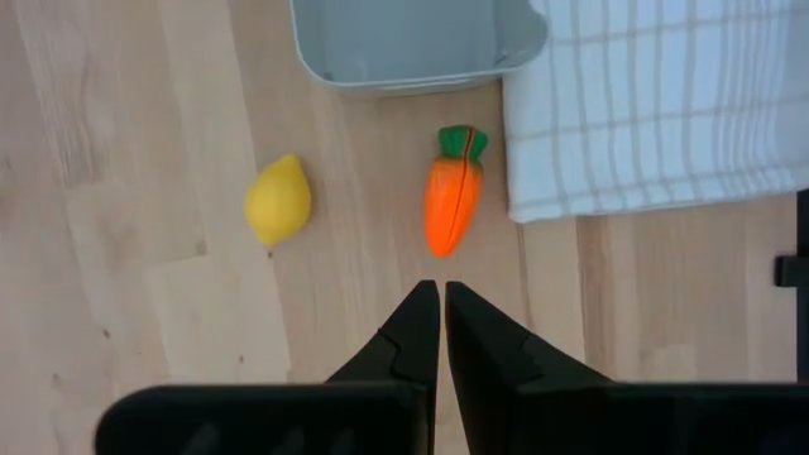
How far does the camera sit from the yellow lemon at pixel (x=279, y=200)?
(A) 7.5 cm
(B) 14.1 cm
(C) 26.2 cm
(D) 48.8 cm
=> (C)
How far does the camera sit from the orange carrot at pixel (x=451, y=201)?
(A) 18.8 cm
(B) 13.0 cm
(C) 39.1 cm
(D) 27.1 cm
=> (D)
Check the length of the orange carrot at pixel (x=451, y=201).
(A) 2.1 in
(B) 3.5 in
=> (B)
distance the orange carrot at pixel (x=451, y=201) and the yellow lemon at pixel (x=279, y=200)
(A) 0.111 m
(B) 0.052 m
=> (A)
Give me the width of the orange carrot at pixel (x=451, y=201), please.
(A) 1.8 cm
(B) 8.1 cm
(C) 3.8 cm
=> (C)
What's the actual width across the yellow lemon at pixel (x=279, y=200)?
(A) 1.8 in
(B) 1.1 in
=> (A)
